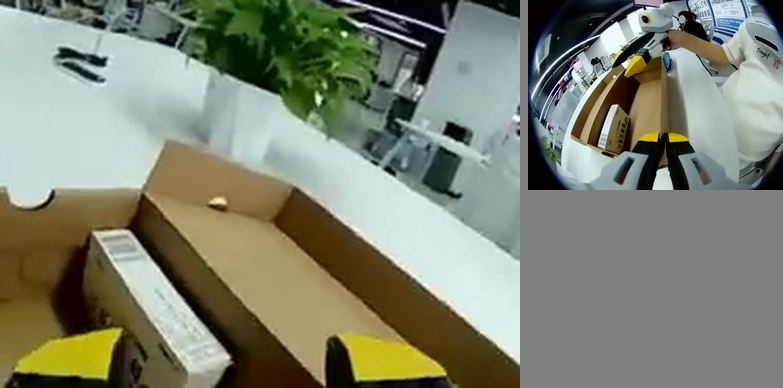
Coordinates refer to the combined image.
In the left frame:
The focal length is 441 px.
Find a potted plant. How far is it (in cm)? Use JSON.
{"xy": [281, 42], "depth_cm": 67.3}
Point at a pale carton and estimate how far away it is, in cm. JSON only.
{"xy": [155, 301], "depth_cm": 22.2}
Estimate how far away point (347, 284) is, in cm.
31.9
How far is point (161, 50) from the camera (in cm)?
173.3
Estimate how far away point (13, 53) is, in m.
0.872
